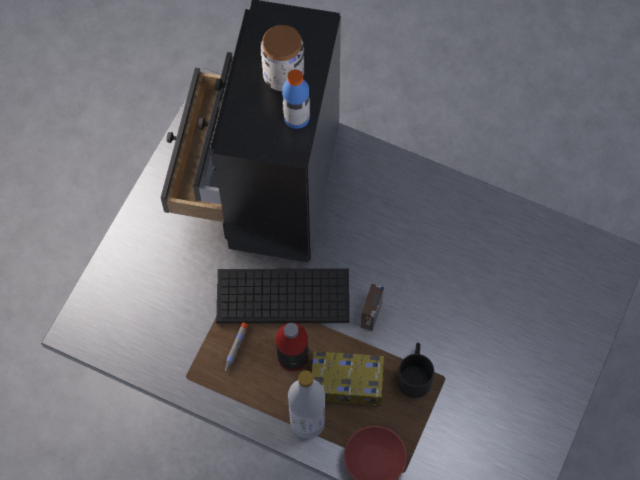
(1) Looking at this photo, what's the depth of the jar at 281,55 in meters?
Solution: 2.61 m.
(2) What's nearer the camera in this picture, the bottle at 306,406 or the surface at 233,28?
Solution: The bottle at 306,406.
(3) Quick one: the surface at 235,27 or the mug at 415,374, which is farther out from the camera?
Solution: The surface at 235,27.
(4) Please compare the surface at 9,65 and the marker at 236,345 and say which is nearer to the camera.
Solution: The marker at 236,345.
(5) How far from the camera would you say the surface at 375,433 is in meters?
Solution: 2.88 m.
